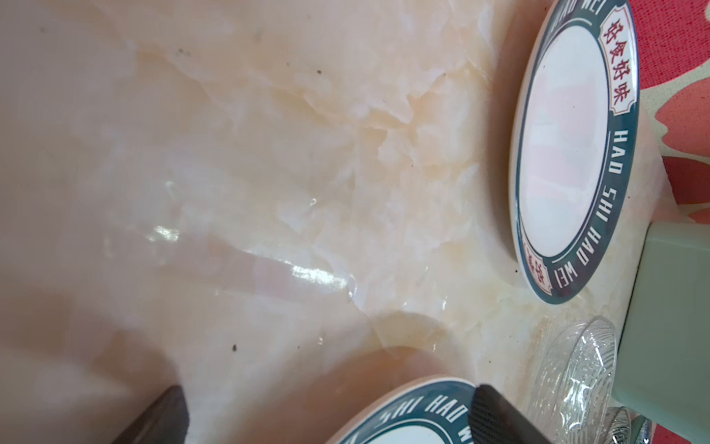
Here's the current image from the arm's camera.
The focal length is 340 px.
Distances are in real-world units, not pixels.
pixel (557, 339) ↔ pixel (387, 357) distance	196 millimetres
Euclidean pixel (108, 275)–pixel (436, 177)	127 millimetres
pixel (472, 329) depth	199 millimetres
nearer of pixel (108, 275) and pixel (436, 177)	pixel (108, 275)
